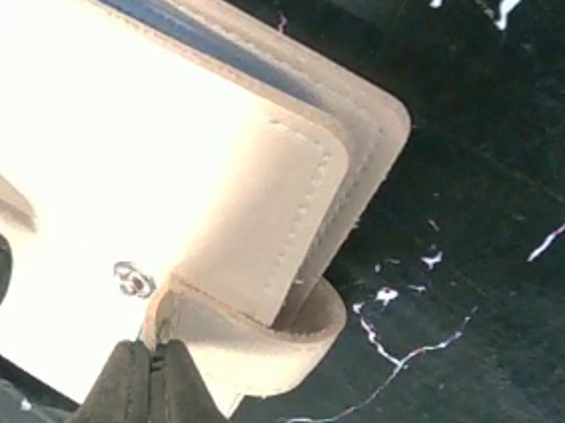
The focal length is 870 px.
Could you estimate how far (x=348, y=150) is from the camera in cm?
11.9

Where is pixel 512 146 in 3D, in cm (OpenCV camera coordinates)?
(3.1, -0.9, 12.7)

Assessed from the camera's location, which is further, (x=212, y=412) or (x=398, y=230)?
(x=398, y=230)

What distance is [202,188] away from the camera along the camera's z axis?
132mm

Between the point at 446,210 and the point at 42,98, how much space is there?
66mm

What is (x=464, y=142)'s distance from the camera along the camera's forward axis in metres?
0.130

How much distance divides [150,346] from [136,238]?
0.018 m

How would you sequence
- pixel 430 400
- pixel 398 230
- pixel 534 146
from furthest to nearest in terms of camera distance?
pixel 430 400, pixel 398 230, pixel 534 146

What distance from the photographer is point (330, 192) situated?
0.402 feet

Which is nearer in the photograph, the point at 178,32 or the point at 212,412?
the point at 212,412

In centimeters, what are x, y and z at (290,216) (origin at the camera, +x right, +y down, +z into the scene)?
(0.1, 0.1, 12.8)

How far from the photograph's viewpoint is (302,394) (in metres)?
0.185

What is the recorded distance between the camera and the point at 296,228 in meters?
0.129

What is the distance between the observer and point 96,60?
12.6 centimetres

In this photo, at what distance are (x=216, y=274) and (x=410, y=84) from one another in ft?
0.141

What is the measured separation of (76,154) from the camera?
13.9cm

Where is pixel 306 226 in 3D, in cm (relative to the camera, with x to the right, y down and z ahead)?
(0.3, 0.2, 12.8)

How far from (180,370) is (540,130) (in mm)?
59

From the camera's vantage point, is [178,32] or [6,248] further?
[6,248]

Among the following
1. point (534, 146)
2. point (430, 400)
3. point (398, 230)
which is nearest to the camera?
point (534, 146)

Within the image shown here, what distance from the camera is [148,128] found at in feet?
0.423

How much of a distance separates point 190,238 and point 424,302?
4.3 centimetres

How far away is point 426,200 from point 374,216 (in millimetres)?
10
